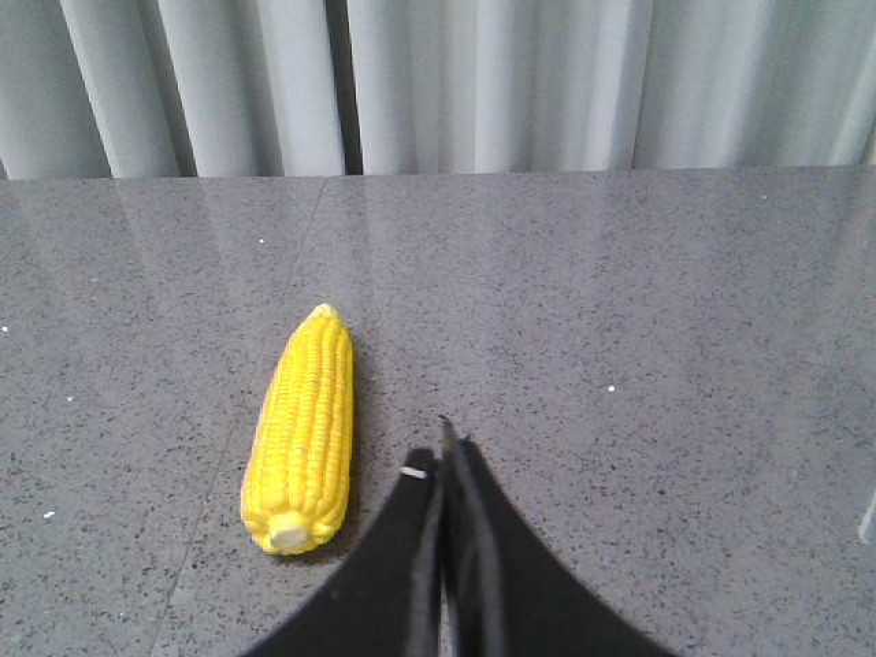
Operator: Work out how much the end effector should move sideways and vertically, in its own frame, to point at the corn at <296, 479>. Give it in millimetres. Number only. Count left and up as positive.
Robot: [+66, -105]
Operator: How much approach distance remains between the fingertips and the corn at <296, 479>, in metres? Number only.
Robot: 0.159
